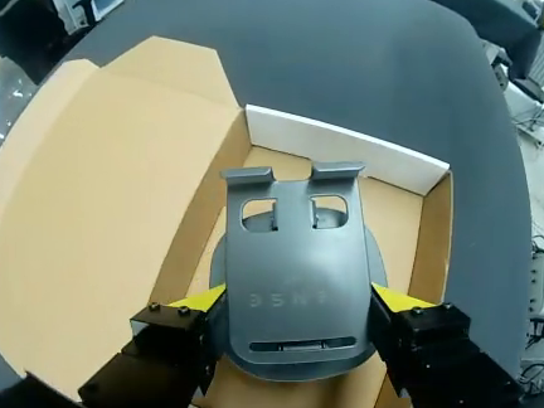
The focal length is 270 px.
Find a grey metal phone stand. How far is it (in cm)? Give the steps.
Location: (295, 276)
Opposite edges: (224, 274), (369, 270)
Apparent size = √((369 - 224)² + (274 - 270)²) = 145 px
Real size ≈ 6.2 cm
Depth = focal length × real size / apparent size = 270 × 6.2 / 145 = 11.5 cm
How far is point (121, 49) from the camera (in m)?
0.273
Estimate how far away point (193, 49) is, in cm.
17.2
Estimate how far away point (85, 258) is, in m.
0.105
